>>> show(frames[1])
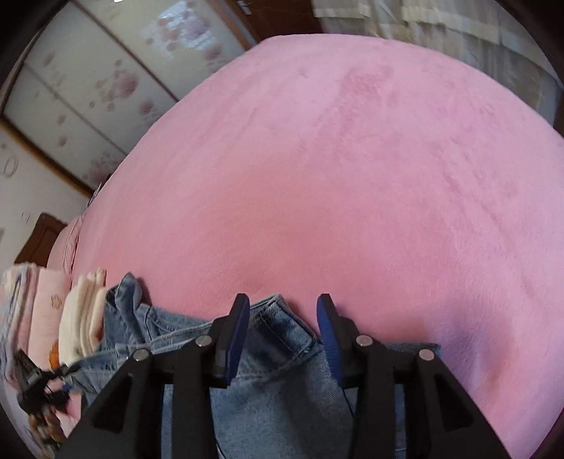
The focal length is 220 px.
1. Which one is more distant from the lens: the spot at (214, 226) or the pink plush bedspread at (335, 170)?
The spot at (214, 226).
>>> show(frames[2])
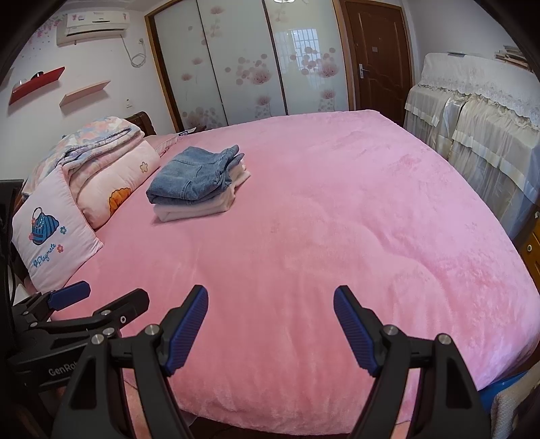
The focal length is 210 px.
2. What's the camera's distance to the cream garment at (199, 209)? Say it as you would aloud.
Fifty-six centimetres.
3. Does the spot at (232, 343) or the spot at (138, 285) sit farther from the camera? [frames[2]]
The spot at (138, 285).
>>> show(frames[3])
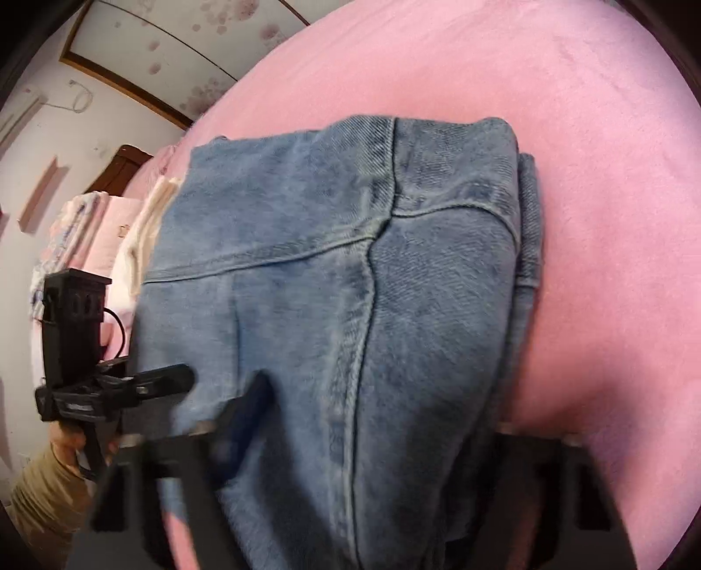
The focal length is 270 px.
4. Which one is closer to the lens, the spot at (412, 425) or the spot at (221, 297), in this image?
The spot at (412, 425).
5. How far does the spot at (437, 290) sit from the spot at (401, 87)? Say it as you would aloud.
Twenty-one centimetres.
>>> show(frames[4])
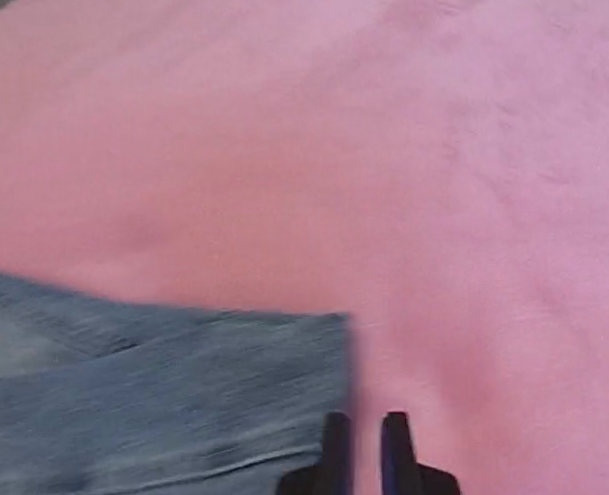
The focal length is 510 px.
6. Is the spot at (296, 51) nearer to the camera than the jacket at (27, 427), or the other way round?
The jacket at (27, 427).
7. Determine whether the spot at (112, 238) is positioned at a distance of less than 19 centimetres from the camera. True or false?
False.
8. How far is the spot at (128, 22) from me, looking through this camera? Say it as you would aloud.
Fifty-eight centimetres.
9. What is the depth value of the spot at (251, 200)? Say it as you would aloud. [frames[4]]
Twenty-seven centimetres.
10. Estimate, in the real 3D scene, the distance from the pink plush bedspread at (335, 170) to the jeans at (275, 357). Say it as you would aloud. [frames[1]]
Seventeen centimetres.
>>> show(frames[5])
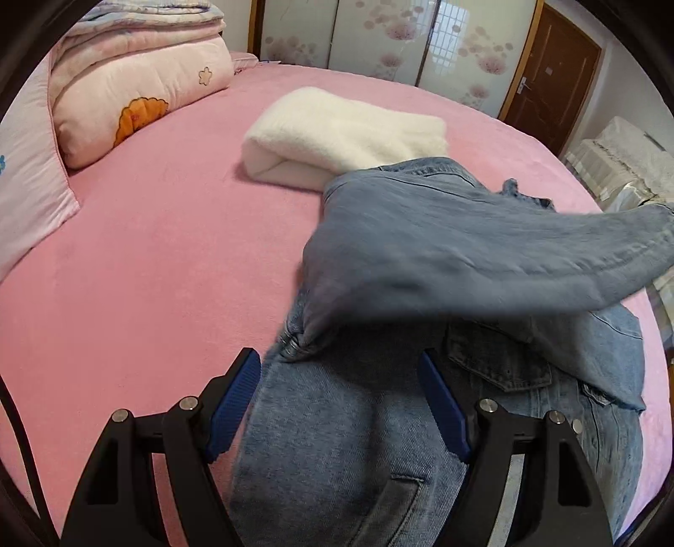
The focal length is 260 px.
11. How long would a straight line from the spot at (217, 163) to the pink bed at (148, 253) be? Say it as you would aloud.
Sixteen centimetres.
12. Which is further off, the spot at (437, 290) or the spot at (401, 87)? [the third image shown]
The spot at (401, 87).
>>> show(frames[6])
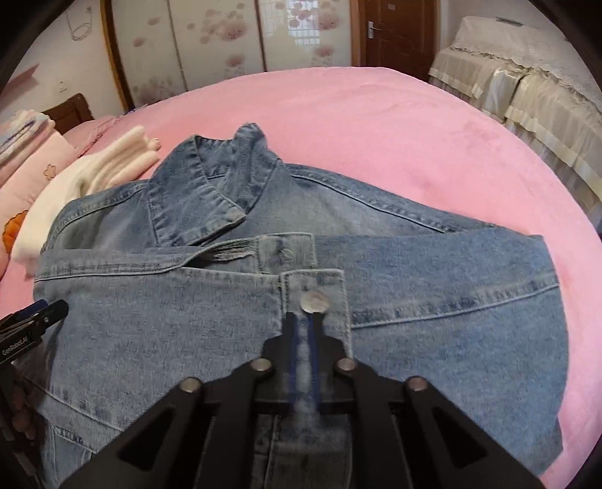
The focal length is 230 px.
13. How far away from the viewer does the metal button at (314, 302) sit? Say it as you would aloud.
Thirteen centimetres.
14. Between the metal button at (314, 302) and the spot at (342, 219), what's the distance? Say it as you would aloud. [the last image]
Eight centimetres.
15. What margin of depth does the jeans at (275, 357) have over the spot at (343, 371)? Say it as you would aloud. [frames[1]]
Seven centimetres.
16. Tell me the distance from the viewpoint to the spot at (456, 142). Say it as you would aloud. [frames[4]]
Twenty-seven centimetres.
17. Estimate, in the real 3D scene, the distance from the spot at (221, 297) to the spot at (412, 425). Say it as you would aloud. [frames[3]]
Eleven centimetres.
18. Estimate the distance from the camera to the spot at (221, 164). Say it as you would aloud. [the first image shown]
Thirty centimetres.
